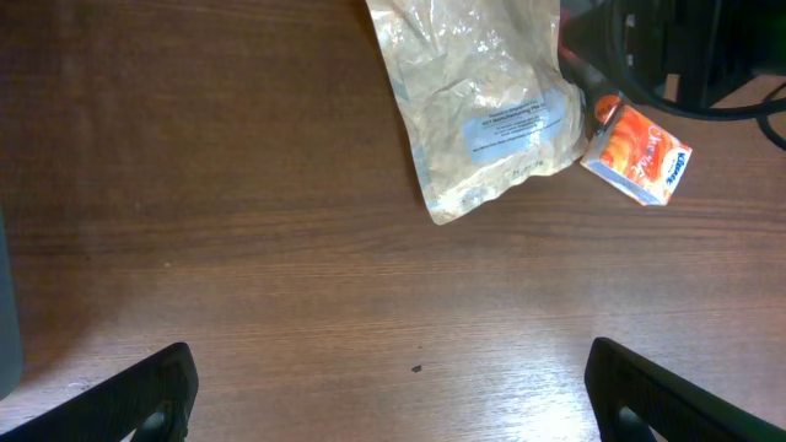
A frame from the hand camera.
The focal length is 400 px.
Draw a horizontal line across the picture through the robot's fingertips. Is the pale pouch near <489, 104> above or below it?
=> The pale pouch near <489, 104> appears above the robot's fingertips in the picture.
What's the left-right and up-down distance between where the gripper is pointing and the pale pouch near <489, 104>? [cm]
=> Move 6.8 centimetres to the right and 2.2 centimetres up to align with the pale pouch near <489, 104>.
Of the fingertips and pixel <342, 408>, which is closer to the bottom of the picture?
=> Pixel <342, 408> is closer to the bottom edge than the fingertips.
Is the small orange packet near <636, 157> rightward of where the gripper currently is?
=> Yes
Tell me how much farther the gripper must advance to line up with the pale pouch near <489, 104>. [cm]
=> The pale pouch near <489, 104> is 22.3 centimetres ahead.
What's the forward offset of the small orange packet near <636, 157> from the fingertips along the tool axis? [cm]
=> 23.0 centimetres from the fingertips.
